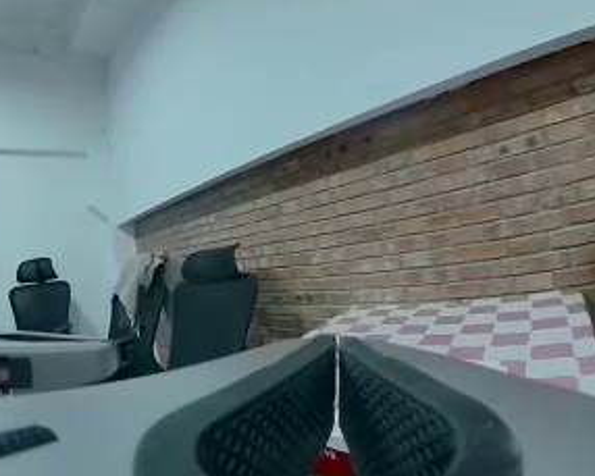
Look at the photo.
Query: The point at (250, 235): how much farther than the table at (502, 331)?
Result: 97.9 cm
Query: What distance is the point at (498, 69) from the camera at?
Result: 68.8 cm
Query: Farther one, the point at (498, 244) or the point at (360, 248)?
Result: The point at (360, 248)
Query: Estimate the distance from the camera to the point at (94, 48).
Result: 252.7 cm
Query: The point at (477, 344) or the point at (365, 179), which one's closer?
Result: The point at (477, 344)
